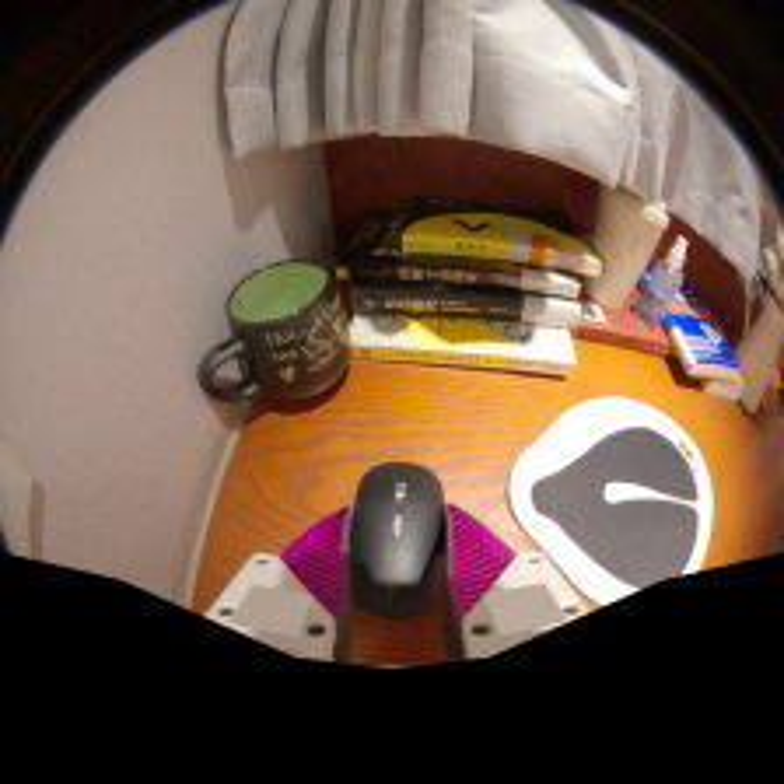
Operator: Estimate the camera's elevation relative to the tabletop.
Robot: about 21.2 cm
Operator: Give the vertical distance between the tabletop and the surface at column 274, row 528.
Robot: about 0.0 cm
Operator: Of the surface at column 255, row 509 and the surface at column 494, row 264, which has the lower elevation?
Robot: the surface at column 255, row 509
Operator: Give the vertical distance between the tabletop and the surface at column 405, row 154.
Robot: about 14.8 cm
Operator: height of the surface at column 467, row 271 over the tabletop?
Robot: about 6.8 cm
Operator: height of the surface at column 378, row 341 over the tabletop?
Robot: about 2.0 cm
